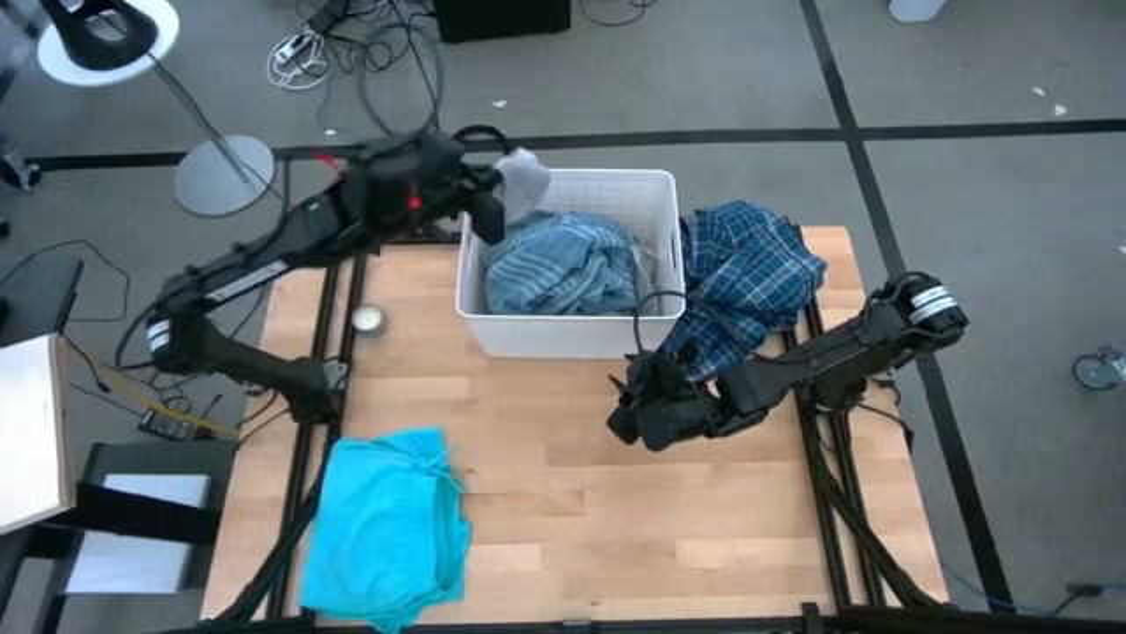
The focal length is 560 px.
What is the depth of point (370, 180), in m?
0.590
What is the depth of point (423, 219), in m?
0.684
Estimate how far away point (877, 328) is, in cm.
65.8
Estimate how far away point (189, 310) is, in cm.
63.4
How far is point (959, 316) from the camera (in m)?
0.668
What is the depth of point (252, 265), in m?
0.630
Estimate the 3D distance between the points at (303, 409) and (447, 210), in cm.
45.3
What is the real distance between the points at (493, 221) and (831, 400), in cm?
62.1
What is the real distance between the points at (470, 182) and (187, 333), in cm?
38.0
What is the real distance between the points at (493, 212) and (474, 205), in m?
0.030
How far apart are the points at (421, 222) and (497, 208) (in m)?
0.097
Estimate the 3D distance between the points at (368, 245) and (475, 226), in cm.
13.2
